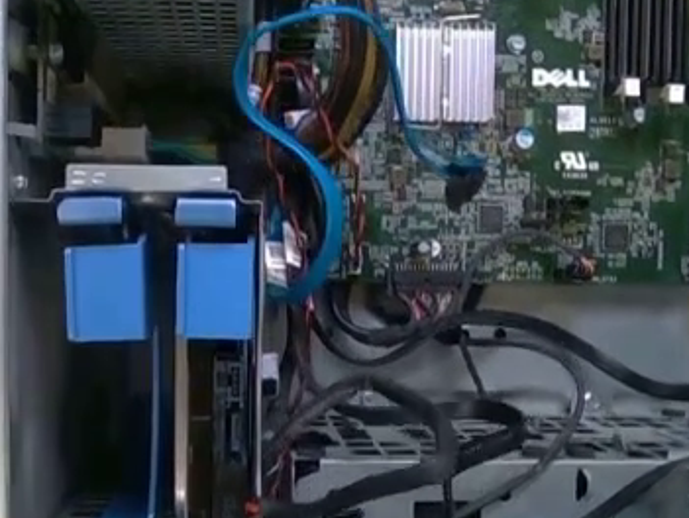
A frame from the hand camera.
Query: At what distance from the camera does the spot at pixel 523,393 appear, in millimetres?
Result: Depth: 377 millimetres.
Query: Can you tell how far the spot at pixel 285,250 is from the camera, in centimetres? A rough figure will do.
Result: It's about 29 centimetres away.
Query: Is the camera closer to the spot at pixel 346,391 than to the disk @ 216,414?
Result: no
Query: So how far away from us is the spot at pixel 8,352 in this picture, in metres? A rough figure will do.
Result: Estimated at 0.20 metres.
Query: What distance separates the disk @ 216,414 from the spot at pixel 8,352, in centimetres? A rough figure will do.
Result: I'd say 6 centimetres.
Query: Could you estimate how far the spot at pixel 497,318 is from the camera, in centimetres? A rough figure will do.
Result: About 36 centimetres.
